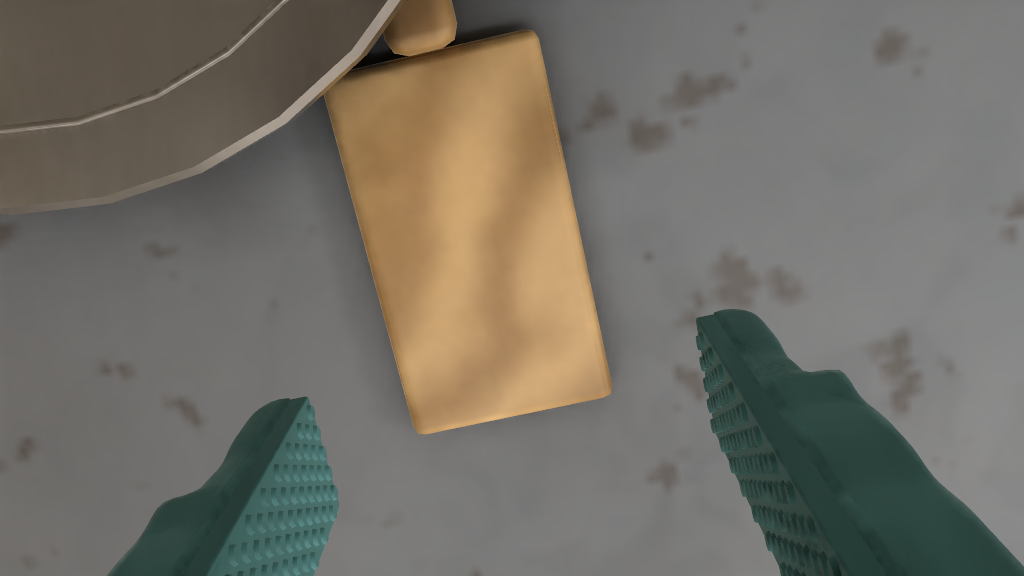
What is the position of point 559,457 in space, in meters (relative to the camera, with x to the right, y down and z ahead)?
(0.014, 0.048, 0.276)

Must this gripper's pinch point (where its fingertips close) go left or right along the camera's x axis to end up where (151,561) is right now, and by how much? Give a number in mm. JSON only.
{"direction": "left", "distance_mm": 48}

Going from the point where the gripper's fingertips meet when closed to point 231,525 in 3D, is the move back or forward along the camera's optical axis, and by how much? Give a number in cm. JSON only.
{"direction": "back", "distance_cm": 4.9}

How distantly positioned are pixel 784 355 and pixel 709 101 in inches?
4.43

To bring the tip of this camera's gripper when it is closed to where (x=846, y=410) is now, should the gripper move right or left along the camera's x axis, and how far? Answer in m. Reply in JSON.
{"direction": "right", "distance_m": 0.044}

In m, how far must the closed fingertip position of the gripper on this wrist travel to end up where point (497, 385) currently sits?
0.078

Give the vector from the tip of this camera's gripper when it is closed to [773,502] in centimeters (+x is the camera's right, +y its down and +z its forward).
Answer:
(3.5, 0.5, -5.2)

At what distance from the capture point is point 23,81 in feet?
0.725

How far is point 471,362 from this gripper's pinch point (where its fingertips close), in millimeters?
77

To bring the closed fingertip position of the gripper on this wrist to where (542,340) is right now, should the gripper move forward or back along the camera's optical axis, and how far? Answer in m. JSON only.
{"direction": "forward", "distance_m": 0.074}

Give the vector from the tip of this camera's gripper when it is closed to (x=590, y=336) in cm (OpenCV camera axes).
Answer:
(2.1, -1.1, 7.4)

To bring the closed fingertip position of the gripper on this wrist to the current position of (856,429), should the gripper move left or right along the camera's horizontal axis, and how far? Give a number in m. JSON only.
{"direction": "right", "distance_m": 0.043}

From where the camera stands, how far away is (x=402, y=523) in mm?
282

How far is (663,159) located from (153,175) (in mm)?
127

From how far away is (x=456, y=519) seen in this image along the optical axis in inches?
11.08

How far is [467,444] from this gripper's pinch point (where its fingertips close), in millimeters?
94

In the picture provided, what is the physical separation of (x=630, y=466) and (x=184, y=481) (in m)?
0.128

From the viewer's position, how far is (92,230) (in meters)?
0.260

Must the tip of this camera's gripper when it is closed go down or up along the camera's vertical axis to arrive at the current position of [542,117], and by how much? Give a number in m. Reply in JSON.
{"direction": "up", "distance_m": 0.067}

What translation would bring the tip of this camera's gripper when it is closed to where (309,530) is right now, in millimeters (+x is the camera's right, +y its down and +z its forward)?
(-35, 18, -17)
